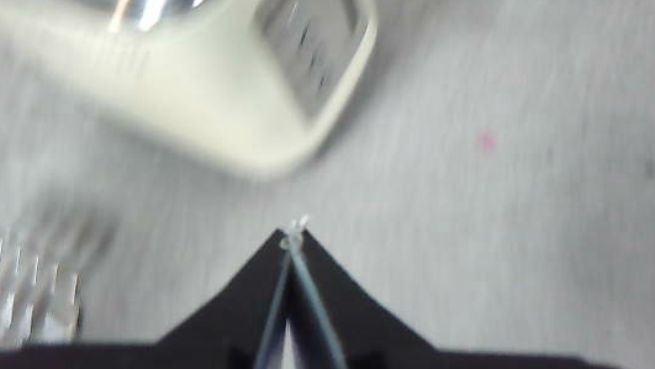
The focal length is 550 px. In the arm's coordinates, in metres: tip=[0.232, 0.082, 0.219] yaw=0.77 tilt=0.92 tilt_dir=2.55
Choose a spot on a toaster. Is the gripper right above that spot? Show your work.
Toaster: at (221, 33)
Going straight down, the gripper lands at: (397, 360)
Error right in the picture ≈ -0.048 m
Error up in the picture ≈ 0.109 m
Picture right, in the arm's axes = (cos(yaw), sin(yaw)) = (cos(0.77), sin(0.77)) = (0.718, 0.696)
Picture up, in the arm's axes = (-sin(yaw), cos(yaw)) = (-0.696, 0.718)
Move = error right × picture right + error up × picture up = -0.048 × (0.718, 0.696) + 0.109 × (-0.696, 0.718) = (-0.110, 0.045) m
Goal = tip + move = (0.232, 0.082) + (-0.110, 0.045) = (0.122, 0.127) m
Length of the move = √((-0.110)² + 0.045²) = 0.119 m
Lined up (within 0.02 m)? 0.119 ≥ 0.02, so no
